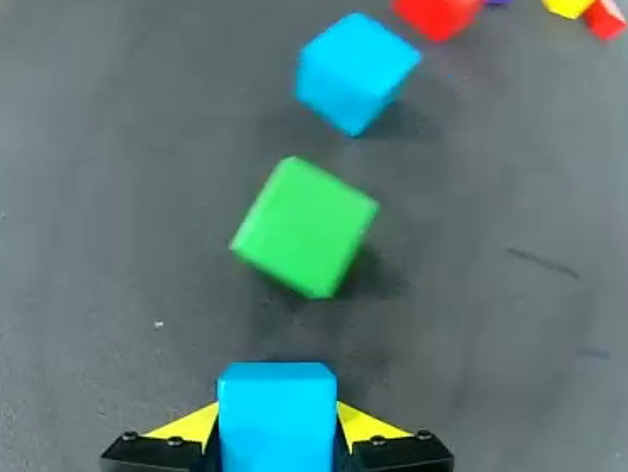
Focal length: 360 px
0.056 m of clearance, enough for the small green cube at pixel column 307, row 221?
yes

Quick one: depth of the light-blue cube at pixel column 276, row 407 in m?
0.082 m or so.

